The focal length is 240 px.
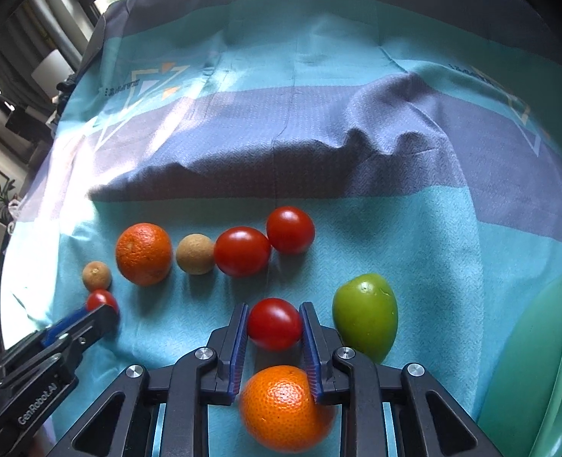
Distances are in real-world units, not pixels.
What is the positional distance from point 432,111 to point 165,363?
28.5 centimetres

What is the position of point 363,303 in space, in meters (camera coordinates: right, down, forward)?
(0.037, 0.033, 0.095)

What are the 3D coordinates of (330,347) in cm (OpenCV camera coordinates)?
(1.9, 4.5, 8.0)

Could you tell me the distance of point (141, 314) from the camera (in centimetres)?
13.6

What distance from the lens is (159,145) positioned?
0.190m

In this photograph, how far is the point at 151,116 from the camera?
0.792ft

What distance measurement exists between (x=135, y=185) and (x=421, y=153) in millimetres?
201

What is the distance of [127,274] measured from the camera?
124mm

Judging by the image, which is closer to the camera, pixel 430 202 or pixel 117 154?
pixel 430 202

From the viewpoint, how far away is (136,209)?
0.160 m

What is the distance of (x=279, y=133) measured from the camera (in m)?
0.157

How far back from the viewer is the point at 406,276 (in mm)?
112

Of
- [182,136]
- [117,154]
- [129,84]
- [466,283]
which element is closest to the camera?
[466,283]

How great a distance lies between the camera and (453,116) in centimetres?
16.9

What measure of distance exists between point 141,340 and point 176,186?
11.1 cm

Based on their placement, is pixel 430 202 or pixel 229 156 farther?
pixel 229 156

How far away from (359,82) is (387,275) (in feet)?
0.655

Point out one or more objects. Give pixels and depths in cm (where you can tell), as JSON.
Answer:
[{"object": "green tomato", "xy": [366, 315], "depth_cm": 9.3}, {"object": "green bowl", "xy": [538, 368]}]
